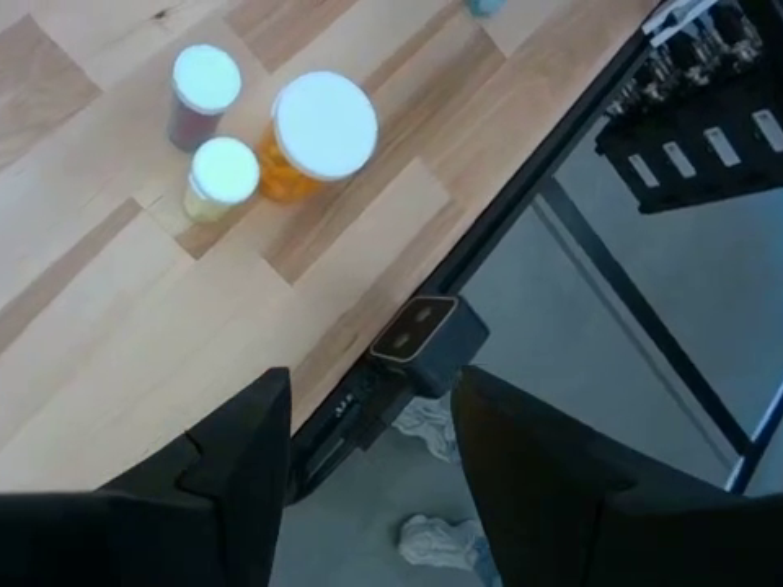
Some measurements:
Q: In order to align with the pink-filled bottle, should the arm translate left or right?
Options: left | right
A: left
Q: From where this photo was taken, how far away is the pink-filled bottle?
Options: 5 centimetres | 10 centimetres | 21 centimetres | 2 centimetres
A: 21 centimetres
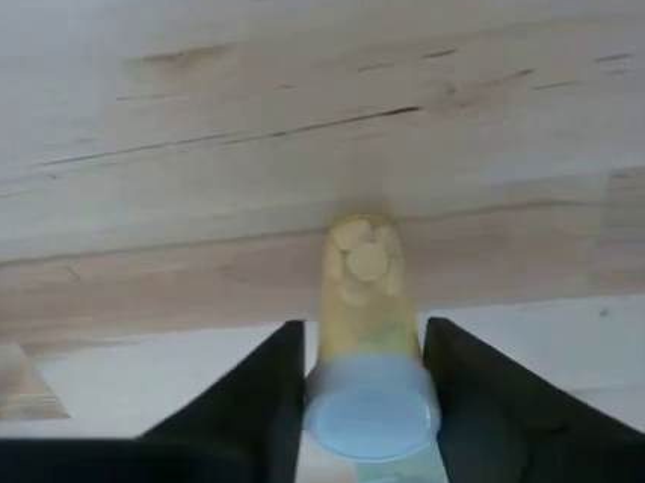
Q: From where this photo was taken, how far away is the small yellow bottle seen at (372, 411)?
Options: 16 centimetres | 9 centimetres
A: 9 centimetres
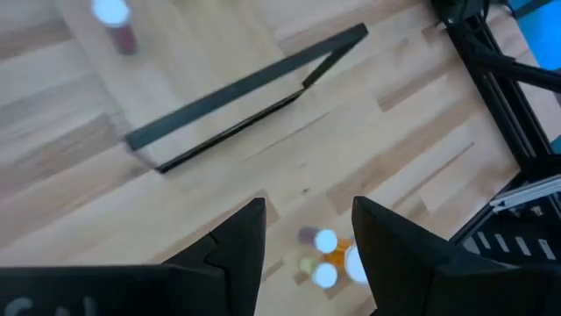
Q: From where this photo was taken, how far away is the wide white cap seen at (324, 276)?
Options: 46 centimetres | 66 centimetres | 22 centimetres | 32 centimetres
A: 32 centimetres
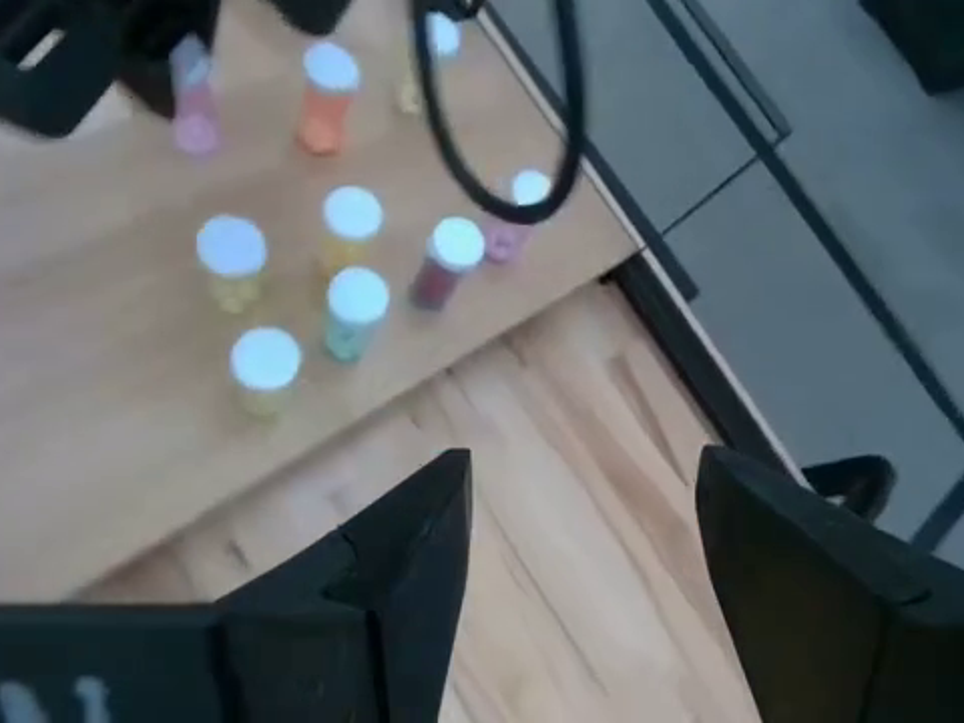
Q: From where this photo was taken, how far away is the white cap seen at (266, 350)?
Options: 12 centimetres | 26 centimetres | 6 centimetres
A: 26 centimetres
